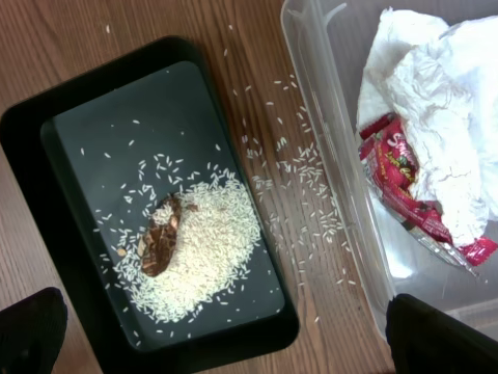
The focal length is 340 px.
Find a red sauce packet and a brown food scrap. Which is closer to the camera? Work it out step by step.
Red sauce packet: at (387, 157), depth ≈ 26.2 cm
Brown food scrap: at (161, 234), depth ≈ 29.5 cm
Depths: 26.2 < 29.5
Closer to the camera: red sauce packet
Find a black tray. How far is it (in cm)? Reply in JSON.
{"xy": [151, 87], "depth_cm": 29.6}
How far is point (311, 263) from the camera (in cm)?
30.9
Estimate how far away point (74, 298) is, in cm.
30.1
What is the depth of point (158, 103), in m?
0.298
